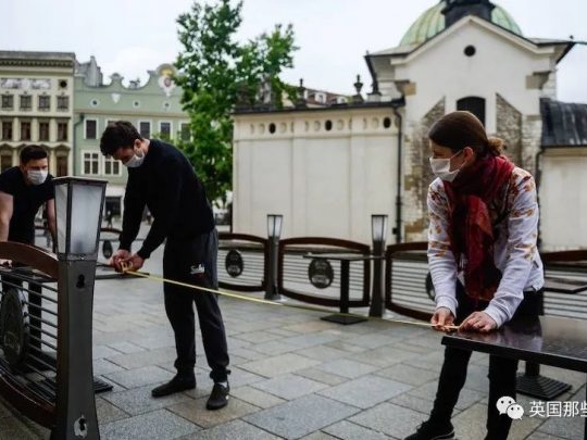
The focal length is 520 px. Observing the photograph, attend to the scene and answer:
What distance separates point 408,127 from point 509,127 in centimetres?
407

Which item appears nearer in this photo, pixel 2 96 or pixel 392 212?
pixel 392 212

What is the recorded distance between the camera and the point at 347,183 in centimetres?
2286

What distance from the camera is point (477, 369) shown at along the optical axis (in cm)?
502

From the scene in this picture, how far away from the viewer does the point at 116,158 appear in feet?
12.7

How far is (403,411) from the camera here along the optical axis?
393cm

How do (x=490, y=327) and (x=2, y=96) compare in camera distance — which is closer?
(x=490, y=327)

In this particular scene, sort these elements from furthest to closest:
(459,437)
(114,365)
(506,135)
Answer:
(506,135) > (114,365) > (459,437)

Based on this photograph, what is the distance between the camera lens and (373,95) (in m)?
23.6

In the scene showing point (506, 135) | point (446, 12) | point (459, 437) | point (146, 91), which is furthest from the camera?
point (146, 91)

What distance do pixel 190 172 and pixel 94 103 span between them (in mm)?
53297

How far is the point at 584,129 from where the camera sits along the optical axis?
20.8m

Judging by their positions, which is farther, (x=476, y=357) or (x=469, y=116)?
(x=476, y=357)

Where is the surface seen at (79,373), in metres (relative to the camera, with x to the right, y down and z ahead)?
(-1.18, 0.85, 2.94)

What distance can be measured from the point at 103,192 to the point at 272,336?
3942mm

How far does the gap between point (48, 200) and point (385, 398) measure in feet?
12.2

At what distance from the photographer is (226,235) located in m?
10.3

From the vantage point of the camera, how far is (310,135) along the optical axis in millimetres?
23489

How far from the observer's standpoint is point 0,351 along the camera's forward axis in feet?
17.1

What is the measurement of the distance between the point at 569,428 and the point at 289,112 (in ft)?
69.1

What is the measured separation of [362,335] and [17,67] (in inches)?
2189

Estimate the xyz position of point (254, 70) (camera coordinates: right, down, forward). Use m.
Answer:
(-2.00, -7.79, 27.29)

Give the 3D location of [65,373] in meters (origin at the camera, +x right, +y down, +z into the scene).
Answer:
(-1.25, 0.84, 2.91)
